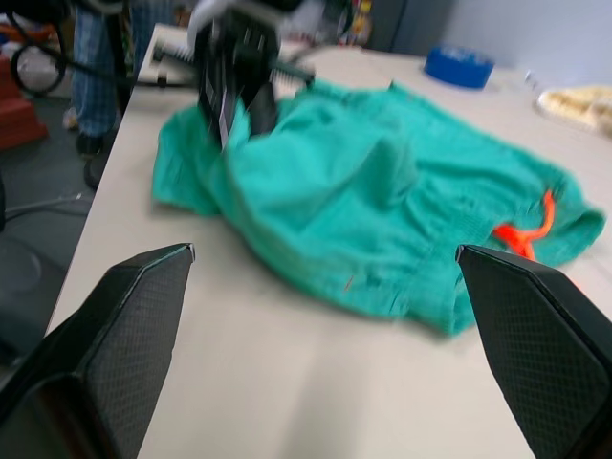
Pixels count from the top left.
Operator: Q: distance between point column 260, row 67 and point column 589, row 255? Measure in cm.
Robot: It's about 31.8 centimeters.
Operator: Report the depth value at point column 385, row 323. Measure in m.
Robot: 0.225 meters.
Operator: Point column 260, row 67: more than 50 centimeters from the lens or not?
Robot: no
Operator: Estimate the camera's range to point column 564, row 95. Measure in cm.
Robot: Roughly 67.9 centimeters.
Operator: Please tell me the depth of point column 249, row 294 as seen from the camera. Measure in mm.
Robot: 225 millimeters, roughly.
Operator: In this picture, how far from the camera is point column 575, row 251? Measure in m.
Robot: Approximately 0.305 meters.
